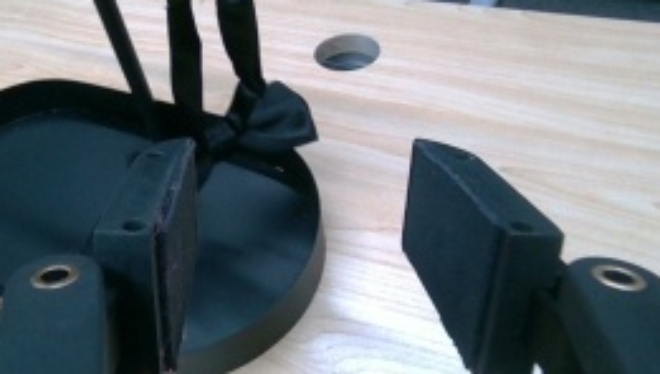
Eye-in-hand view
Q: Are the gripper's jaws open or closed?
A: The gripper's jaws are open, with a gap between them.
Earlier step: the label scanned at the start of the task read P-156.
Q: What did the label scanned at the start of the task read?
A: P-156
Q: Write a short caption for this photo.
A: Robot gripper near a black tray with ribbon
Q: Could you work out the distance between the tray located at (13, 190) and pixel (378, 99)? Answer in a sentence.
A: They're about 25.3 cm apart.
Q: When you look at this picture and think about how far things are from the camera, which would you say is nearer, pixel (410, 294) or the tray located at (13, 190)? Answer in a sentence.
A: Pixel (410, 294) sits closer.
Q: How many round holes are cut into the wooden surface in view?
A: There is one round hole in the wooden surface.
